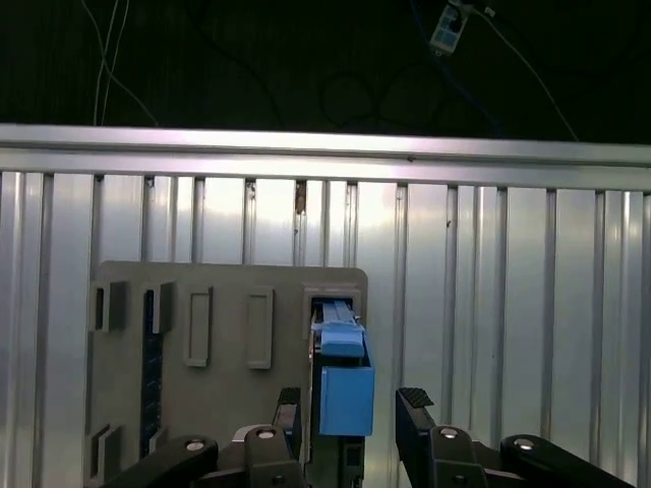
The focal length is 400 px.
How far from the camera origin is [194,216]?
0.32 metres

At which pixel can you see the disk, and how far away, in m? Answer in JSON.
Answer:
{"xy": [344, 391], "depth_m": 0.156}

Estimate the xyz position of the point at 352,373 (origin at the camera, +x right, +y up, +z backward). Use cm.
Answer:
(1.1, -4.8, -15.7)

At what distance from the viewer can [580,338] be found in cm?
31.9

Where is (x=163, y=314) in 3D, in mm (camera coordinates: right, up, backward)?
(-115, -47, -289)

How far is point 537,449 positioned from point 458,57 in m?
1.25

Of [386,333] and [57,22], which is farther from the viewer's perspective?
[57,22]

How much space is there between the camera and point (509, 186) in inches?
12.60

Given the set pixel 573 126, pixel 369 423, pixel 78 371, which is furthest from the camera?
pixel 573 126

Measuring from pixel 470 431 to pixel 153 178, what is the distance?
322mm

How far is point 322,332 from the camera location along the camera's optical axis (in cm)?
16.3

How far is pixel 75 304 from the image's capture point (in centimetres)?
31.4

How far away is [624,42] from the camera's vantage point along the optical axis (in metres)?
1.16

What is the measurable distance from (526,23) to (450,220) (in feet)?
3.78

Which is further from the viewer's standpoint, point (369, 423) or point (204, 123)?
point (204, 123)

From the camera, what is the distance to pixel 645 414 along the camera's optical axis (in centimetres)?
31.7

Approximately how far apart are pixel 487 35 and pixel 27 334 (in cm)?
129.6

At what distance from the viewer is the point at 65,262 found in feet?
1.03
